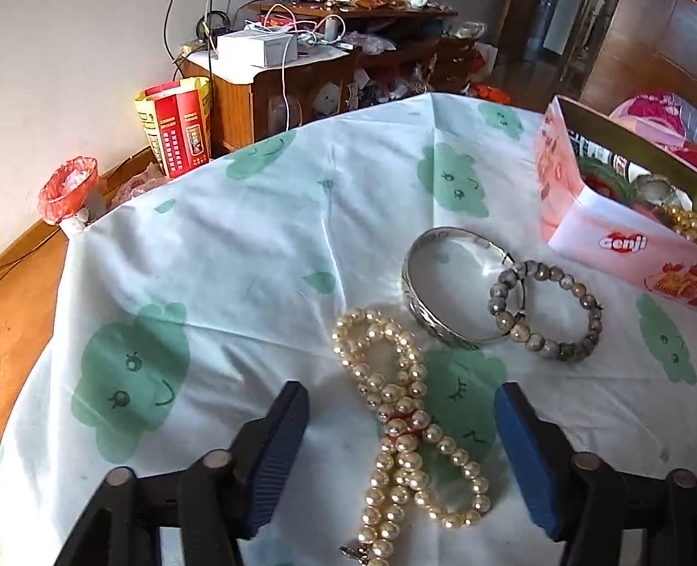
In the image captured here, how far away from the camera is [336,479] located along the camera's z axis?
105mm

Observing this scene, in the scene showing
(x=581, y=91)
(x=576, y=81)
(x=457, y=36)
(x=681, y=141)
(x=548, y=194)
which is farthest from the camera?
(x=576, y=81)

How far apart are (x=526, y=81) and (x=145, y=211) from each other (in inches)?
127.78

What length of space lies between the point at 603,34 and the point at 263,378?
10.651 feet

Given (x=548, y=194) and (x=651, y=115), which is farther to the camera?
(x=651, y=115)

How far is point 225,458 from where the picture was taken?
7.5 cm

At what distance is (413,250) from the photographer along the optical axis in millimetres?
170

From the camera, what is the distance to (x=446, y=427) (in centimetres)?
12.0

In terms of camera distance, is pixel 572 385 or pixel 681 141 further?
pixel 681 141

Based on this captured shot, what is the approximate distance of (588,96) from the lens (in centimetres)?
215.7

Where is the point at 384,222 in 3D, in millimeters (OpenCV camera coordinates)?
(18, -31, 183)

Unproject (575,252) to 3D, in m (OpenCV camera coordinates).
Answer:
(0.132, -0.019, 0.179)

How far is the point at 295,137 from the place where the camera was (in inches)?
8.71

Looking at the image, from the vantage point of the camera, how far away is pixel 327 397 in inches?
4.84

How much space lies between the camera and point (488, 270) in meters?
0.172

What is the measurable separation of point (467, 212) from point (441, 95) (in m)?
0.153
